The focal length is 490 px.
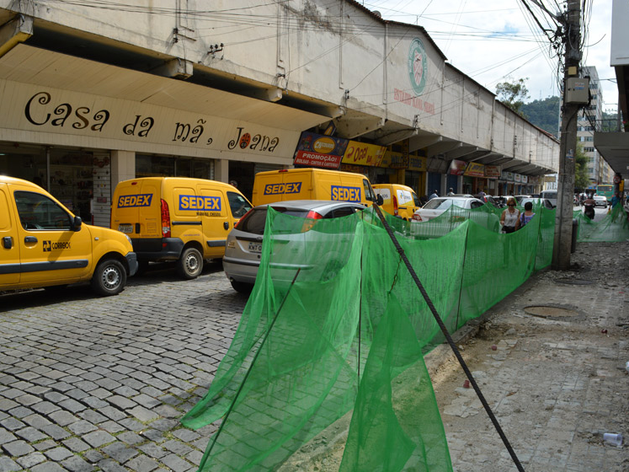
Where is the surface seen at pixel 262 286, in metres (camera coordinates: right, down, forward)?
(-0.49, 0.47, 4.60)

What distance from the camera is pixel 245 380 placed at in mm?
2987

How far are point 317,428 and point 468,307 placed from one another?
3.99 meters

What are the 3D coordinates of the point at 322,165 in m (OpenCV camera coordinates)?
(0.34, -3.16, 22.17)

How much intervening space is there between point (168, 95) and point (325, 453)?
12529 mm

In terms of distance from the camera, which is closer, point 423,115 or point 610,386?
point 610,386

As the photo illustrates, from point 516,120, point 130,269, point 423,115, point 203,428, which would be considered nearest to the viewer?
point 203,428

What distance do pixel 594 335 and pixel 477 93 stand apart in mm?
30196

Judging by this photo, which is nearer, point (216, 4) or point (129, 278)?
point (129, 278)

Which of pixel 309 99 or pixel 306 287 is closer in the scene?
pixel 306 287

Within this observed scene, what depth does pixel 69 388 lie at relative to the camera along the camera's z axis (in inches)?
167

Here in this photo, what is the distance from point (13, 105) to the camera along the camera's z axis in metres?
11.2

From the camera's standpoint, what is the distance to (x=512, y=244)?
9.00 meters

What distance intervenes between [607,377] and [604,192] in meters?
80.9

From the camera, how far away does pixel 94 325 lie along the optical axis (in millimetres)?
6260

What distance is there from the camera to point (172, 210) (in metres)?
9.47

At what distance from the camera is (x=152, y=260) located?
9.62 m

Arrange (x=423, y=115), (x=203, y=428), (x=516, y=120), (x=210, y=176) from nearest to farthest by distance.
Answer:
(x=203, y=428)
(x=210, y=176)
(x=423, y=115)
(x=516, y=120)

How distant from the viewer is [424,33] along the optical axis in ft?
83.5

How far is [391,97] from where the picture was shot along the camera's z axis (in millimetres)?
22872

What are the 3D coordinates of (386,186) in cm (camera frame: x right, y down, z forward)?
(247, -168, 1681)

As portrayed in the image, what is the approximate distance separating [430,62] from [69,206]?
2042cm

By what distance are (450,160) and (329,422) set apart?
109 feet
